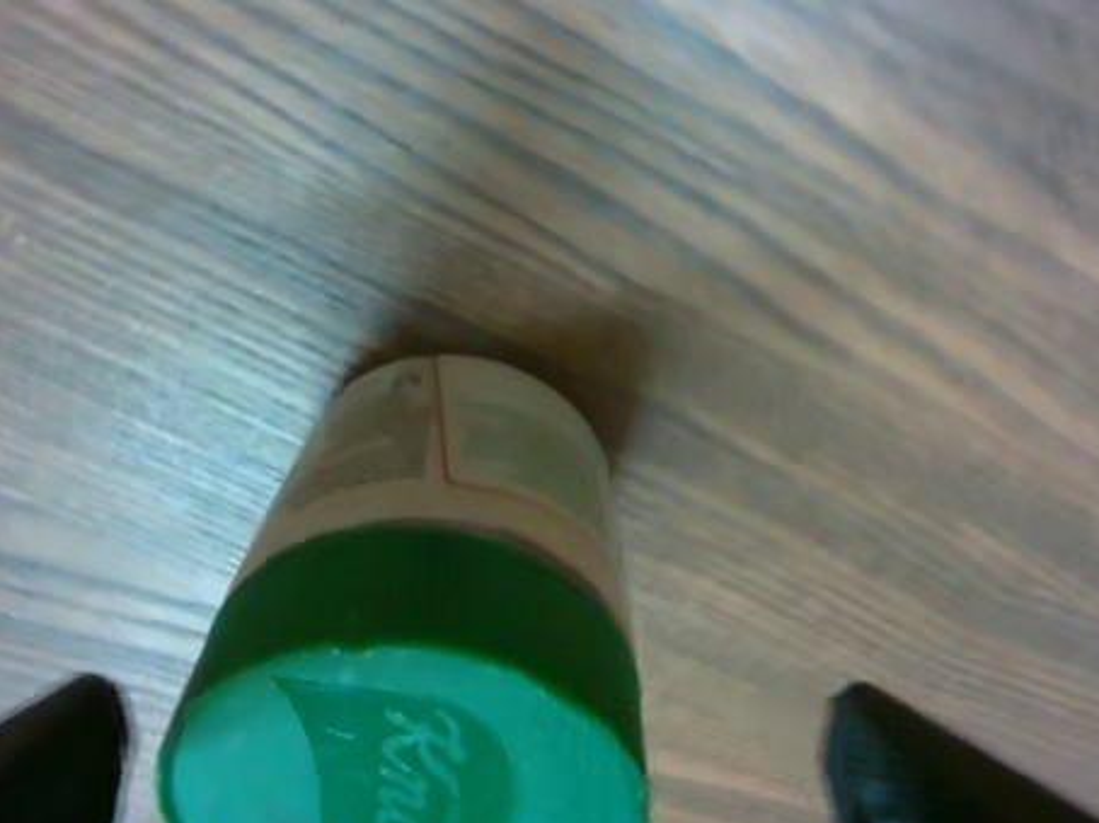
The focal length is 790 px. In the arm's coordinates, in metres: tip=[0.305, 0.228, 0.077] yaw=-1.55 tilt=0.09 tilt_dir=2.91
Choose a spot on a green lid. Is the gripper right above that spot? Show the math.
Green lid: at (410, 734)
Going straight down, the gripper lands at: (489, 721)
Offset right in the picture ≈ -0.009 m
Offset up in the picture ≈ 0.005 m
Picture right, in the arm's axes = (cos(yaw), sin(yaw)) = (cos(-1.55), sin(-1.55)) = (0.021, -1.000)
Picture up, in the arm's axes = (-sin(yaw), cos(yaw)) = (1.000, 0.021)
Move = offset right · picture right + offset up · picture up = -0.009 · (0.021, -1.000) + 0.005 · (1.000, 0.021) = (0.005, 0.009) m
Goal = tip + move = (0.305, 0.228) + (0.005, 0.009) = (0.310, 0.237) m
Distance to move = √(0.005² + 0.009²) = 0.010 m
Lined up (within 0.02 m)? 0.010 < 0.02, so yes
